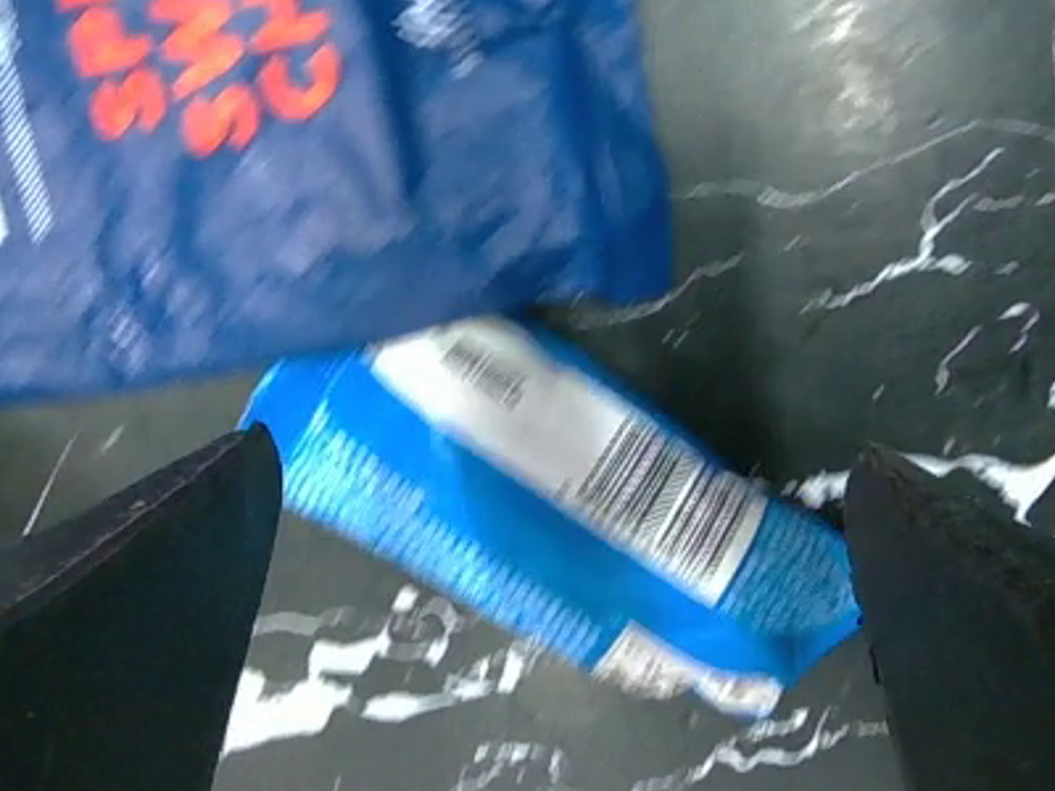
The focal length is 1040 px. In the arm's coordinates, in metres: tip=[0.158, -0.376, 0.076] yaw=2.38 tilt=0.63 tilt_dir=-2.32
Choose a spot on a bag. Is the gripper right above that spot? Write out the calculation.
Bag: pixel (468, 449)
Going straight down, the gripper lands at: (562, 382)
Error right in the image ≈ -0.017 m
Error up in the image ≈ -0.012 m
Image right, in the arm's axes = (cos(yaw), sin(yaw)) = (cos(2.38), sin(2.38)) = (-0.724, 0.690)
Image up, in the arm's axes = (-sin(yaw), cos(yaw)) = (-0.690, -0.724)
Move = error right · image right + error up · image up = -0.017 · (-0.724, 0.690) + (-0.012) · (-0.690, -0.724) = (0.021, -0.003) m
Goal = tip + move = (0.158, -0.376) + (0.021, -0.003) = (0.179, -0.379) m
Length of the move = √(0.021² + (-0.003)²) = 0.021 m
Lined up (within 0.02 m)? 0.021 ≥ 0.02, so no
